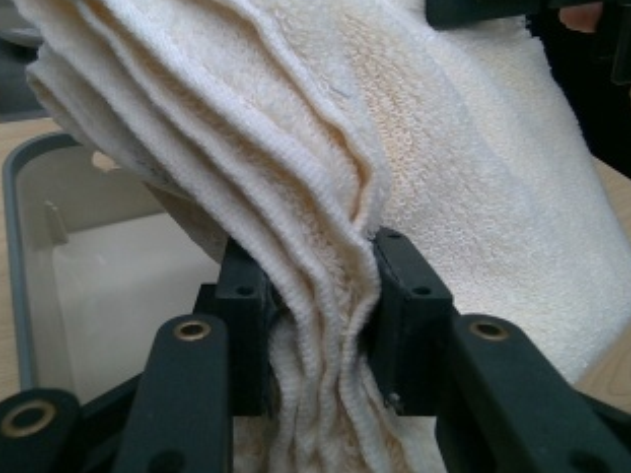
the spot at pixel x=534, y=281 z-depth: 0.127 m
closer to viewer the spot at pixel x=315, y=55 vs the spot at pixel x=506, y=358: The spot at pixel x=506, y=358
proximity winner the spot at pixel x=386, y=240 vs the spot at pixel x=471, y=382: The spot at pixel x=471, y=382
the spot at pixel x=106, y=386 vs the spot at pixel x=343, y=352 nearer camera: The spot at pixel x=343, y=352
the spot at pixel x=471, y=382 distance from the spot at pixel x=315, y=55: 0.069 m
